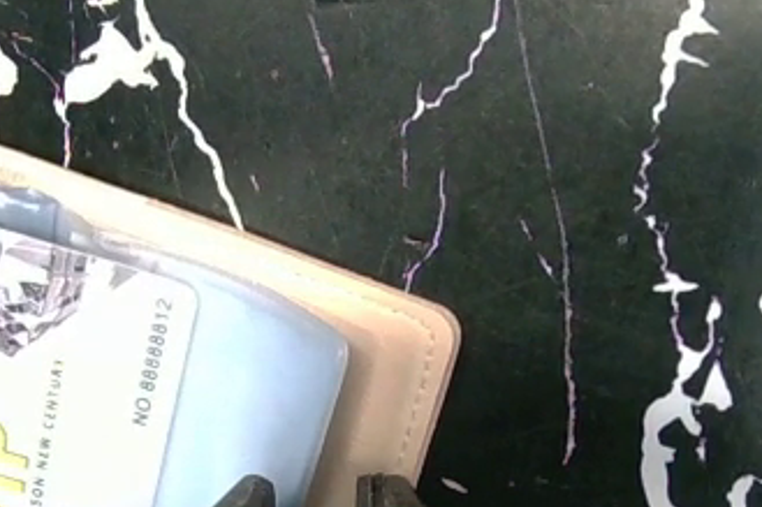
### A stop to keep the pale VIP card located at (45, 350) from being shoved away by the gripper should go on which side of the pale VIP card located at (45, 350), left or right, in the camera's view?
Left.

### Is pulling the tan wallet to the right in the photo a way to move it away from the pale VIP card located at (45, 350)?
Yes.

